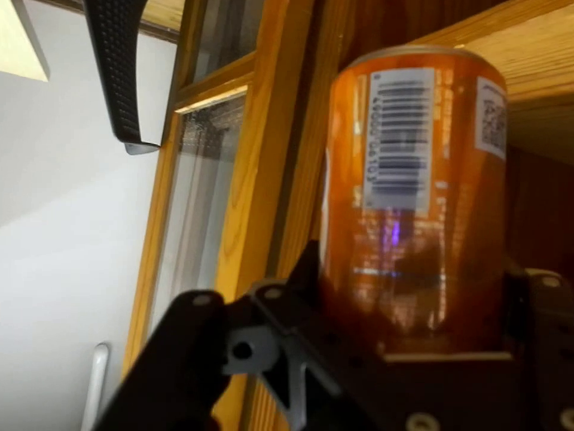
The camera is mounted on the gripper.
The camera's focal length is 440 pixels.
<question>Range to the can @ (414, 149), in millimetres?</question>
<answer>Close to 117 mm.</answer>
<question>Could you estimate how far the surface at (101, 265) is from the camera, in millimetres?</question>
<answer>Maybe 2639 mm.</answer>
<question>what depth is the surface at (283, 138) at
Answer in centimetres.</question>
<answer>Estimated at 41.1 cm.</answer>
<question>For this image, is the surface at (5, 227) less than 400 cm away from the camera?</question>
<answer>Yes</answer>
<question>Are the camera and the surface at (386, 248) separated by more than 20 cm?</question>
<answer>No</answer>
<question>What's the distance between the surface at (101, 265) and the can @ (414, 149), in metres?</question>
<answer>About 2.776 m, straight-line.</answer>
